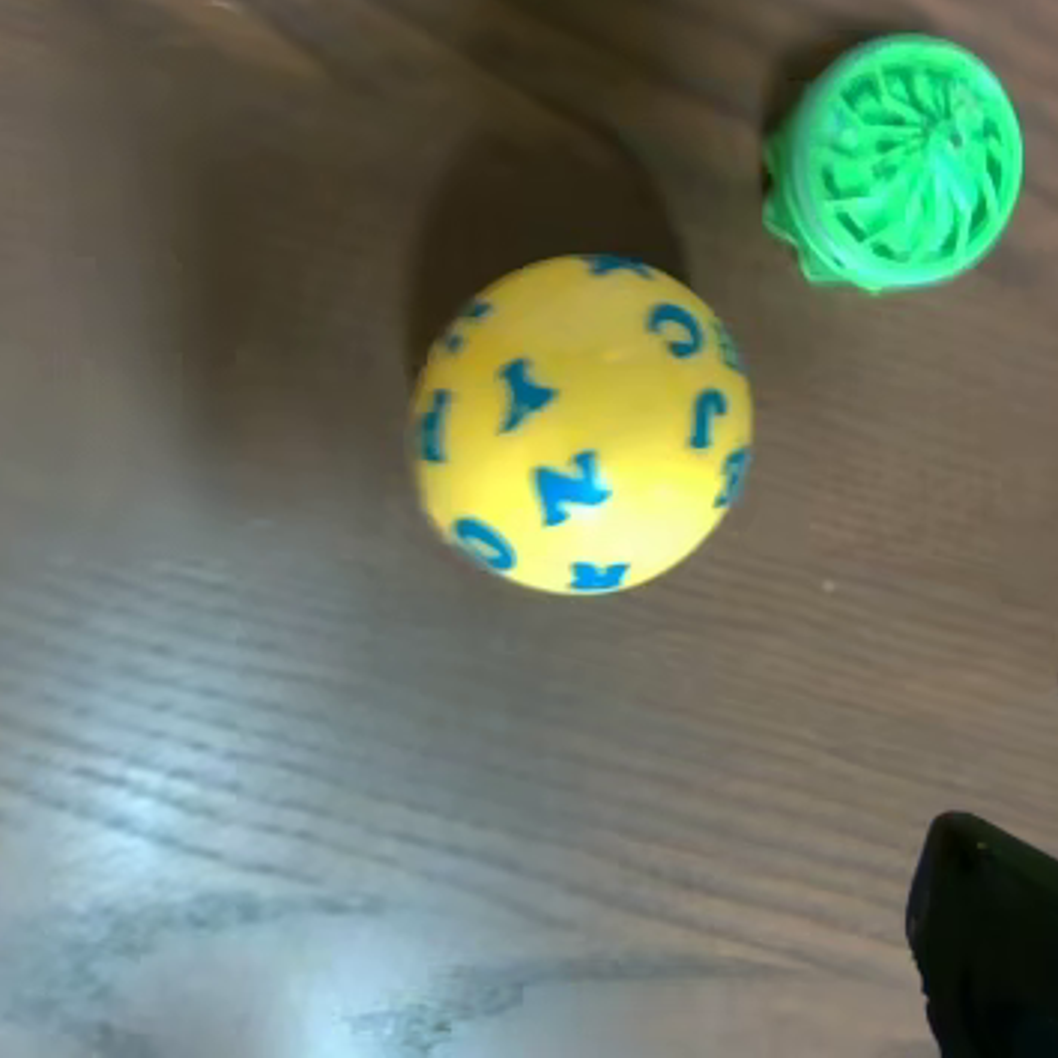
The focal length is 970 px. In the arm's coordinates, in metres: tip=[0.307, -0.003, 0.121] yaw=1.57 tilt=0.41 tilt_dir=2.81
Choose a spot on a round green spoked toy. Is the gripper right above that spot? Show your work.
Round green spoked toy: at (895, 150)
Where the gripper would land: (349, 624)
Gap right in the image ~ 0.115 m
Gap up in the image ~ 0.106 m
Image right, in the arm's axes = (cos(yaw), sin(yaw)) = (cos(1.57), sin(1.57)) = (0.001, 1.000)
Image up, in the arm's axes = (-sin(yaw), cos(yaw)) = (-1.000, 0.001)
Move = gap right * image right + gap up * image up = 0.115 * (0.001, 1.000) + 0.106 * (-1.000, 0.001) = (-0.106, 0.115) m
Target = tip + move = (0.307, -0.003) + (-0.106, 0.115) = (0.201, 0.112) m
Distance to move = sqrt((-0.106)**2 + 0.115**2) = 0.156 m
Lined up (within 0.02 m)? 0.156 >= 0.02, so no
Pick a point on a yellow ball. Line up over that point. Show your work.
Yellow ball: at (584, 398)
Where the gripper would land: (349, 624)
Gap right in the image ~ 0.037 m
Gap up in the image ~ 0.050 m
Image right, in the arm's axes = (cos(yaw), sin(yaw)) = (cos(1.57), sin(1.57)) = (0.001, 1.000)
Image up, in the arm's axes = (-sin(yaw), cos(yaw)) = (-1.000, 0.001)
Move = gap right * image right + gap up * image up = 0.037 * (0.001, 1.000) + 0.050 * (-1.000, 0.001) = (-0.050, 0.037) m
Target = tip + move = (0.307, -0.003) + (-0.050, 0.037) = (0.257, 0.034) m
Distance to move = sqrt((-0.050)**2 + 0.037**2) = 0.062 m
Lined up to begin with (within 0.02 m)? 0.062 >= 0.02, so no
